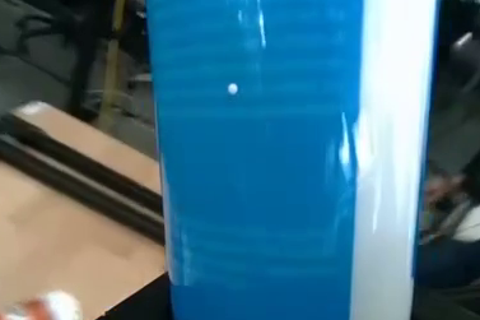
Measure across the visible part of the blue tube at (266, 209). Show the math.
Actual size ≈ 4.3 cm
Endpoints: (166, 209), (416, 209)
Size in the image = 416 − 166 = 250 px
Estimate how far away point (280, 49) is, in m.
0.059
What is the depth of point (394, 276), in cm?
6.8
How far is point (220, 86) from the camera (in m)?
0.063
